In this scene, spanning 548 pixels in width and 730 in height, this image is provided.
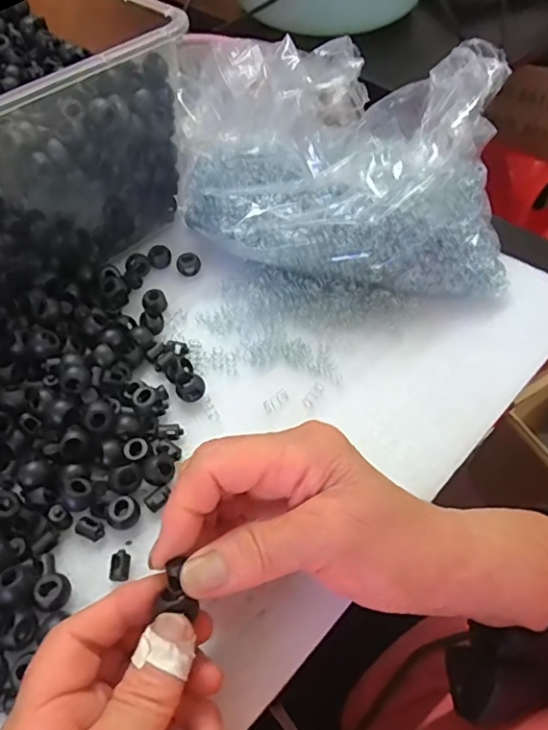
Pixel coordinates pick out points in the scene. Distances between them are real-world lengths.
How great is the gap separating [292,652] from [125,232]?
0.305 meters

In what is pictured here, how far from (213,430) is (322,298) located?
0.401 ft

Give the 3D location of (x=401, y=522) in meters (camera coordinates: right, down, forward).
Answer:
(0.052, 0.064, 0.220)

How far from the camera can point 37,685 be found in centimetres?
19.3

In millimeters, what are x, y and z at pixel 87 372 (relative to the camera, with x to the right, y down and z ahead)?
(-112, 4, 324)

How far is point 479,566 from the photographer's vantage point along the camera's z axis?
229 mm

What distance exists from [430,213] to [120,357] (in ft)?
0.715

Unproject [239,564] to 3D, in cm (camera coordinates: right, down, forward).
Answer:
(-1.4, 7.9, 21.6)

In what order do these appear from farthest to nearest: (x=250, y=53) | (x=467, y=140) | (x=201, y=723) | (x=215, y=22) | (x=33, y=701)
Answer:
1. (x=215, y=22)
2. (x=250, y=53)
3. (x=467, y=140)
4. (x=201, y=723)
5. (x=33, y=701)

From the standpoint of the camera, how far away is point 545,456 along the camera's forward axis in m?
0.510

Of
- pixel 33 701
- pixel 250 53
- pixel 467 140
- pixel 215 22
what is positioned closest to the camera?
pixel 33 701

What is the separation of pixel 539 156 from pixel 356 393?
85.1cm

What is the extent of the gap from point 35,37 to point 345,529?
0.443m

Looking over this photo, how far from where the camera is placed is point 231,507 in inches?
10.29

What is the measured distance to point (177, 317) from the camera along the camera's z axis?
37.8 cm

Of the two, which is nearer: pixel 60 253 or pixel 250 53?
pixel 60 253

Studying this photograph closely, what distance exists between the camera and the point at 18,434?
31.0 centimetres

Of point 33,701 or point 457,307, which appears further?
point 457,307

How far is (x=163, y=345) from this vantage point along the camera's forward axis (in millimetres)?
360

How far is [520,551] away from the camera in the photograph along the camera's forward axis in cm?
24.1

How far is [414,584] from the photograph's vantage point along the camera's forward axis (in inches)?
8.59

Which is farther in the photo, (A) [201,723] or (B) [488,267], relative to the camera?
(B) [488,267]

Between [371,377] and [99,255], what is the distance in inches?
8.60
